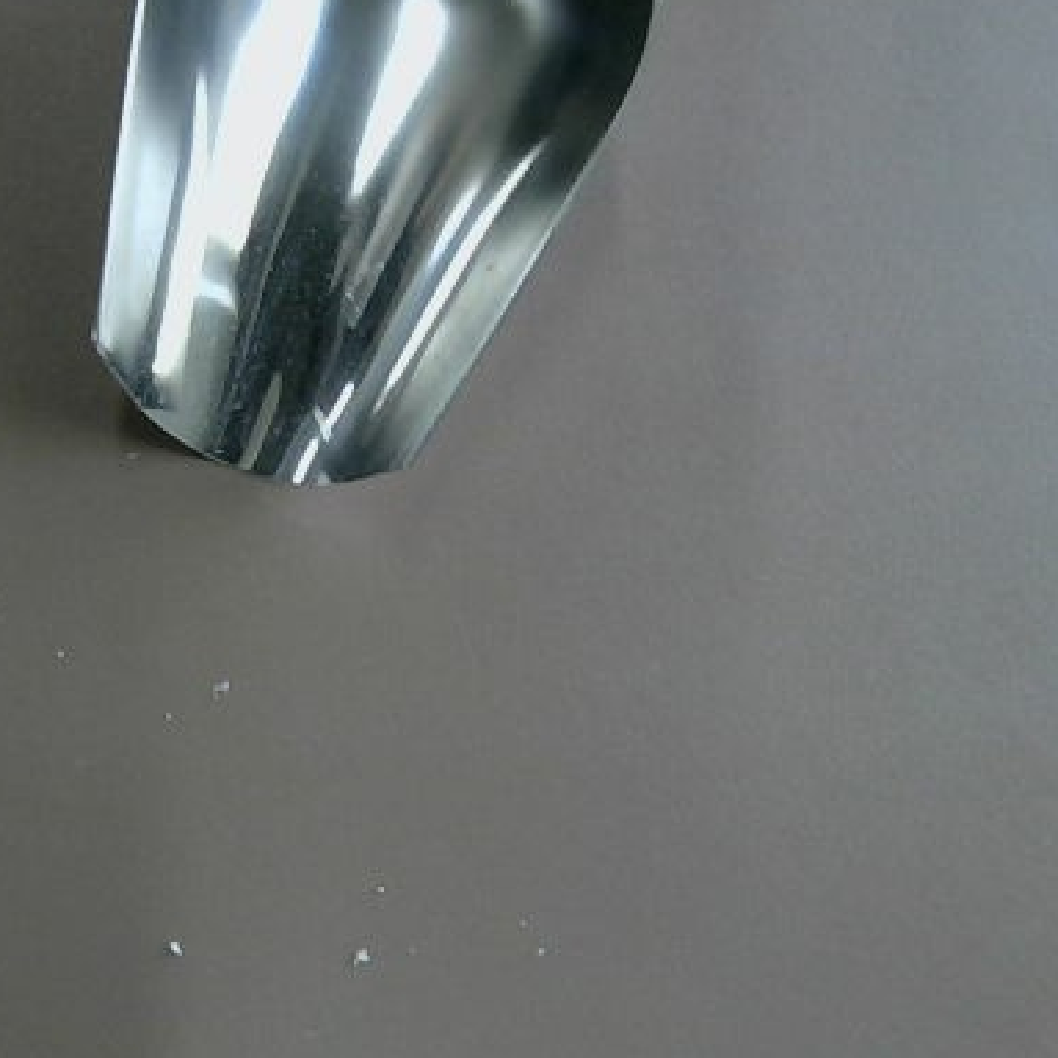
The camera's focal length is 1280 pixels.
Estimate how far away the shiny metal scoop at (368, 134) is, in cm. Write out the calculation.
True size ≈ 9.1 cm
Edges: (128, 102), (585, 163)
Apparent size = √((585 - 128)² + (163 - 102)²) = 461 px
Depth = focal length · true size / apparent size = 1280 · 9.1 / 461 = 25.3 cm
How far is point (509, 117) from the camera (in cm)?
26.1
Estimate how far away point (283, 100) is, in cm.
25.8
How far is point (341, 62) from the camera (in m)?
0.260
